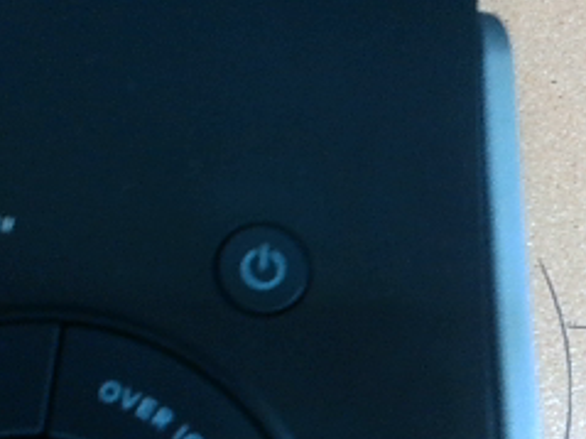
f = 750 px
> How far from the camera would you say the surface at 293,239 is? (Unit: mm) Number only.
98
> How far from the camera would you say the surface at 114,293 is? (Unit: mm) Number only.
92
> How far from the camera would you say the surface at 371,400 is? (Unit: mm) Number only.
93
> How far from the camera would you say the surface at 550,280 is? (Unit: mm) Number only.
438
> How far from the camera would you say the surface at 356,123 is? (Unit: mm) Number only.
105
> How far from the camera would you say the surface at 346,351 is? (Unit: mm) Number only.
94
